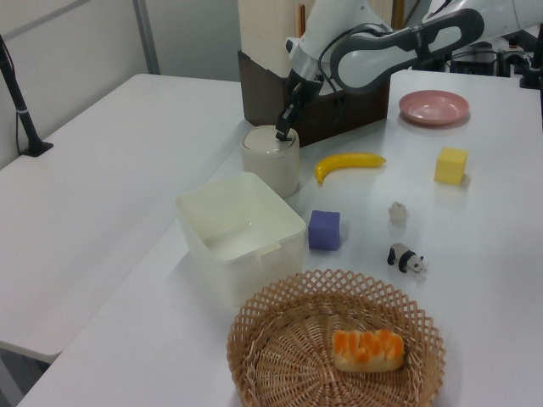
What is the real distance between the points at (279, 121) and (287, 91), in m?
0.066
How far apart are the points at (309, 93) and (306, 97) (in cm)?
1.0
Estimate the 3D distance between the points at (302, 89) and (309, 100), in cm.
3.2
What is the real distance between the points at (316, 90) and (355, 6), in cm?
18.9
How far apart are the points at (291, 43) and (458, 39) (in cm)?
35.0
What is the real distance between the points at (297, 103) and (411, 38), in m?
0.296
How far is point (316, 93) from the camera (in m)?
1.076
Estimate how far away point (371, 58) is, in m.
0.882
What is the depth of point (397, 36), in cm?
86.4
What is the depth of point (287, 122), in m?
1.086
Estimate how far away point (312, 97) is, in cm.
107.5
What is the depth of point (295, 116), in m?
1.119
